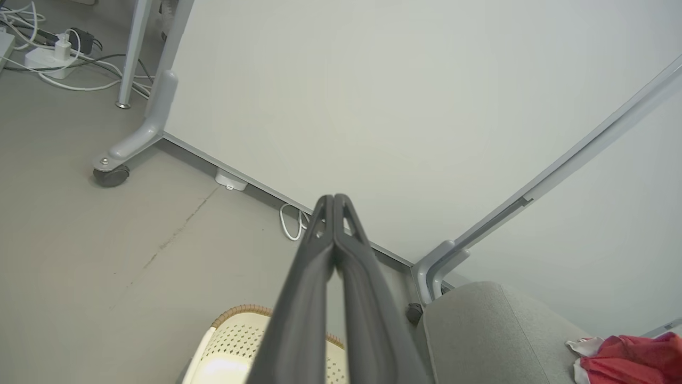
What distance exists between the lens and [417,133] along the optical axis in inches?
27.12

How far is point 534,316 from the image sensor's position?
0.56 m

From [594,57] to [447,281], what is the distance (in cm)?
81.9

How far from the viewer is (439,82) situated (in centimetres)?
61.9

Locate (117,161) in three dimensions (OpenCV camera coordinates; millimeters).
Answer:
(-509, -49, 575)

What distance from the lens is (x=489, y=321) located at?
1.838 ft

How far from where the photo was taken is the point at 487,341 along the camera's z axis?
53.4 centimetres

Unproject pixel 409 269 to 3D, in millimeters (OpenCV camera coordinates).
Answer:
(280, 352, 1064)

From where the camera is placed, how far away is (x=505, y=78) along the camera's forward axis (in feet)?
2.00

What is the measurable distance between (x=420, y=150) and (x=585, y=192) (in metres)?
0.54

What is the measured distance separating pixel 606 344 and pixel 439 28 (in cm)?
71.5

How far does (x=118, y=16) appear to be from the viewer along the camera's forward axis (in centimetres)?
119.9

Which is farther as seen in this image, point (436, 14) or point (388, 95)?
point (388, 95)

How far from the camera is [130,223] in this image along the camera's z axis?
1.837 ft

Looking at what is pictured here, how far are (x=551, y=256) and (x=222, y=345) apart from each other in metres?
1.07

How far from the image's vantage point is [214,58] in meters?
0.60

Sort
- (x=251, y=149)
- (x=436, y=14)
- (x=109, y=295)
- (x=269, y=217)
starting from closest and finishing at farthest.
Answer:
1. (x=109, y=295)
2. (x=436, y=14)
3. (x=251, y=149)
4. (x=269, y=217)

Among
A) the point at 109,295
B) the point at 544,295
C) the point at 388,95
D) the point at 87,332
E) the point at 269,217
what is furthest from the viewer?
the point at 544,295

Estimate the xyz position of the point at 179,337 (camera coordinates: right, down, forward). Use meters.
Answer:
(-0.298, 0.284, 0.466)

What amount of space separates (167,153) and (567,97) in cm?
109.4

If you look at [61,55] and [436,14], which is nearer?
[436,14]

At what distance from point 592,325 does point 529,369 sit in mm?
1090

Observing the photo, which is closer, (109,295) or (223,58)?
(109,295)
